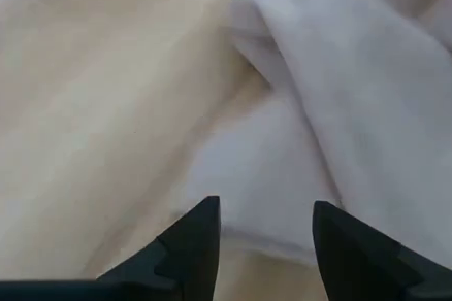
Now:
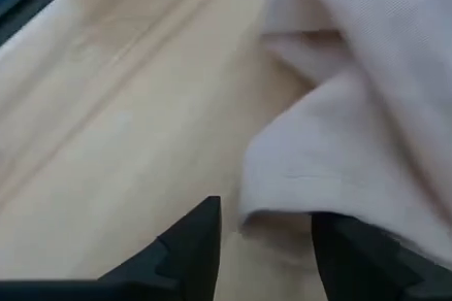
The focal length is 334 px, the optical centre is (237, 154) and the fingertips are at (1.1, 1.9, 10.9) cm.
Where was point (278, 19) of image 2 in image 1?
[238, 20]
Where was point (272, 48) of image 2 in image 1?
[233, 43]
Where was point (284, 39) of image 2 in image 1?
[242, 39]
